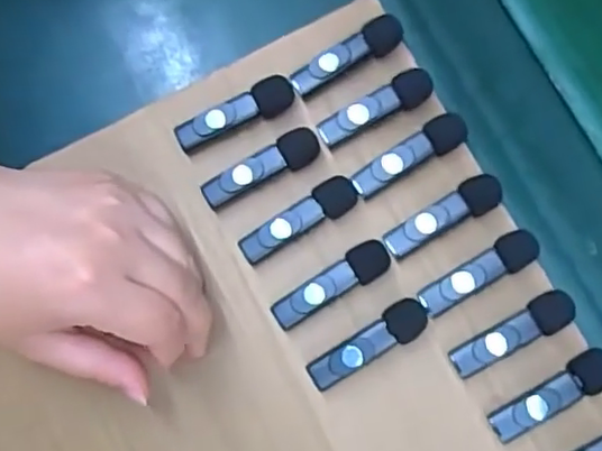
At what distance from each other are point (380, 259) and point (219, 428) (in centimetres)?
11.6

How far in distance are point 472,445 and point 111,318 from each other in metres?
0.18

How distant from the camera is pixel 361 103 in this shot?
0.36 metres

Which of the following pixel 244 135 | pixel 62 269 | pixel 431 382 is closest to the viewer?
pixel 62 269

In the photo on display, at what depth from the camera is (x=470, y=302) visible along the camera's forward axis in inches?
13.58

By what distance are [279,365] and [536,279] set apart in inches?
5.36

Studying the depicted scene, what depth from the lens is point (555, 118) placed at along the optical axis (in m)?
0.38

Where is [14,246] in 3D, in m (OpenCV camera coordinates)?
(-0.112, 0.008, 0.276)

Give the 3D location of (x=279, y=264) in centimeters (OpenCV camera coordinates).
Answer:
(-1.1, 2.0, 36.2)

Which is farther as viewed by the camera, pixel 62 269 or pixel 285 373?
pixel 285 373

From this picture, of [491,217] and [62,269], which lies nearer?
[62,269]

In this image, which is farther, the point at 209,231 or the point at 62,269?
the point at 209,231

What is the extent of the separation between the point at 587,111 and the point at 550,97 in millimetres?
22

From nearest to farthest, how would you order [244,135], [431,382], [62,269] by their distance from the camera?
1. [62,269]
2. [431,382]
3. [244,135]

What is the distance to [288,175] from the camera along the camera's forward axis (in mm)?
370

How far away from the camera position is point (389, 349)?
0.34 metres

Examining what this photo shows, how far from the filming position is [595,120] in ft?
1.24

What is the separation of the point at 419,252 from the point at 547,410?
98 mm

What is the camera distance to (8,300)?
0.921 feet

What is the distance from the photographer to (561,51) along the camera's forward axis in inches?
15.37

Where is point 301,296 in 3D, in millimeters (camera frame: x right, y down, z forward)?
(0, 35, 342)

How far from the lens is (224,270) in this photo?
14.31 inches

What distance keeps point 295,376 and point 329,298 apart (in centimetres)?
4.4
